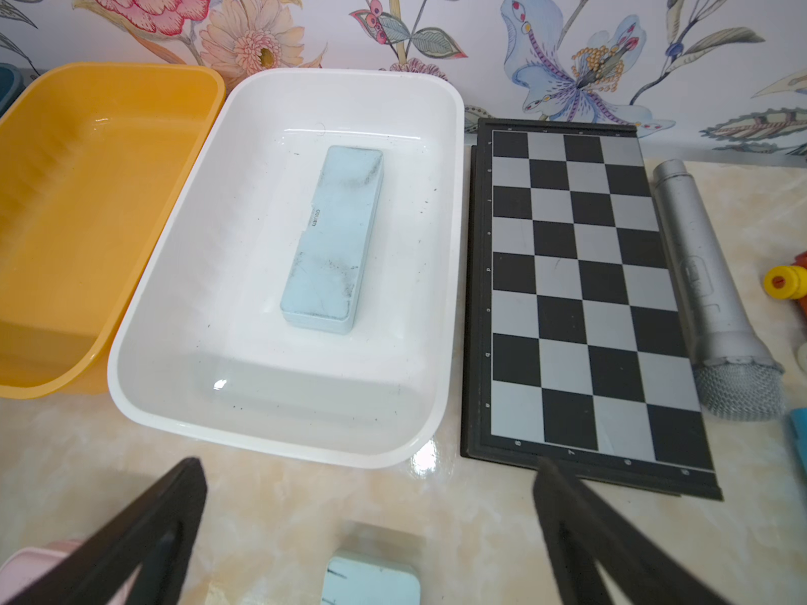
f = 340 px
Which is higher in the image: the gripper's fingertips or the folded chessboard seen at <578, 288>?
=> In the image, the folded chessboard seen at <578, 288> appears higher than the gripper's fingertips.
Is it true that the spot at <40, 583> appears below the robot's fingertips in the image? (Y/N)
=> Y.
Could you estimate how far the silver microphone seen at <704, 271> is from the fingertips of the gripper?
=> Roughly 0.346 metres.
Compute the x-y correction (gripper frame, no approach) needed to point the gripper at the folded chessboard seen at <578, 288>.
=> The in-plane displacement from the gripper axis to the folded chessboard seen at <578, 288> amounts to 0.172 metres right and 0.037 metres down.
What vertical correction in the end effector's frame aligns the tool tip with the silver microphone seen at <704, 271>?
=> The gripper's vertical error to the silver microphone seen at <704, 271>, expressed in its own frame, is 0.026 metres down.
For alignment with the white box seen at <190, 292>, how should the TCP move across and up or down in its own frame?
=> The in-plane displacement from the gripper axis to the white box seen at <190, 292> amounts to 0.173 metres left and 0.056 metres down.
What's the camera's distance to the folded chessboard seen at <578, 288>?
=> The camera is 0.284 metres from the folded chessboard seen at <578, 288>.
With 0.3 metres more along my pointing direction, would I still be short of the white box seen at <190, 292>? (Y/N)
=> N
